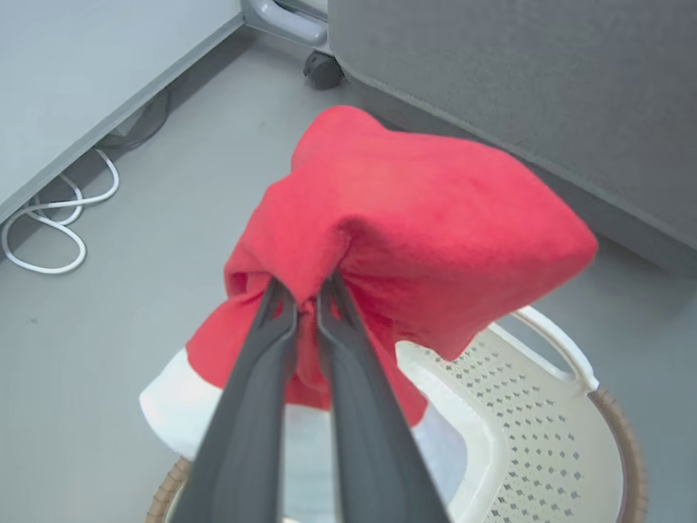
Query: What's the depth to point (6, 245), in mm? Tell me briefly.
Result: Point (6, 245) lies at roughly 460 millimetres from the camera.
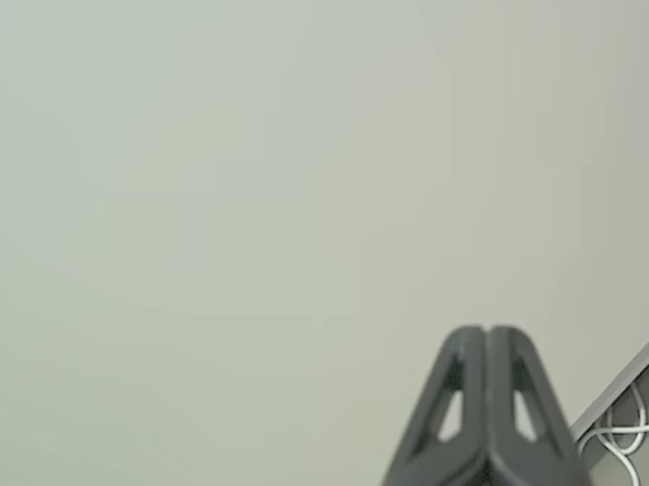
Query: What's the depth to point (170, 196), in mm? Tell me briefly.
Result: Point (170, 196) lies at roughly 762 millimetres from the camera.
